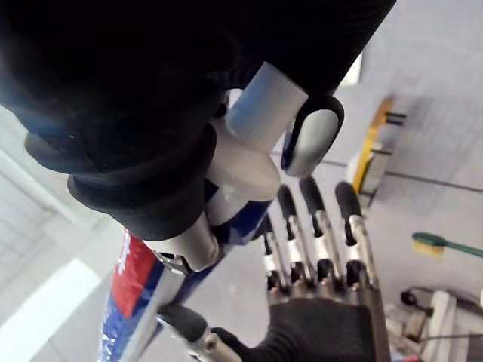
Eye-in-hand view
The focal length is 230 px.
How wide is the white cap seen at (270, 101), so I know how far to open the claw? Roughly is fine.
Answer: 2 centimetres
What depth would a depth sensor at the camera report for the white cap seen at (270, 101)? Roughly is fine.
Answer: 8 centimetres
